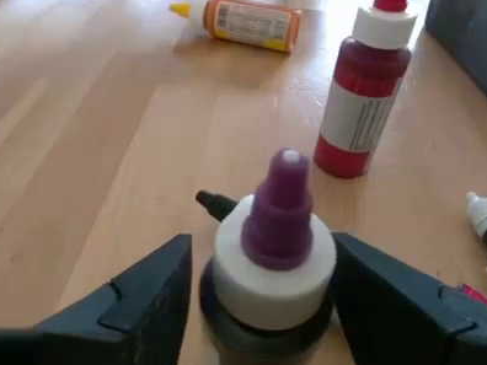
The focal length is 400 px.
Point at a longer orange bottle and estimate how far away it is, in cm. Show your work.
Pixel: (246, 21)
Edge pixels: (170, 6), (298, 32)
Apparent size = sqrt((298 - 170)^2 + (32 - 6)^2) = 131 px
Real size: about 12.1 cm
Depth = focal length * real size / apparent size = 400 * 12.1 / 131 = 36.9 cm
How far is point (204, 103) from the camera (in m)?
0.292
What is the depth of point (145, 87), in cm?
30.4
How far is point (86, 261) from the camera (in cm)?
19.2
